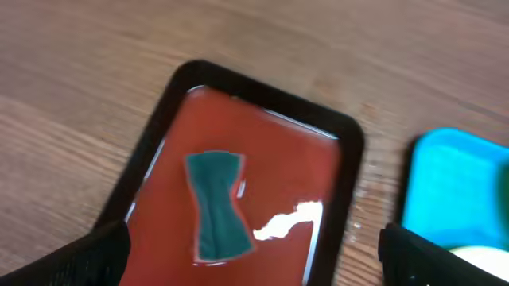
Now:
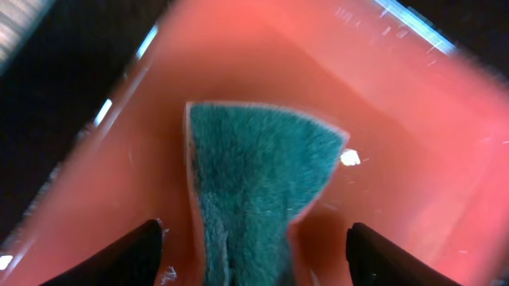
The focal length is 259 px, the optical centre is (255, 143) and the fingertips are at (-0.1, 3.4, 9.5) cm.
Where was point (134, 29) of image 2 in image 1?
[155, 146]
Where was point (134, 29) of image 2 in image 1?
[154, 146]
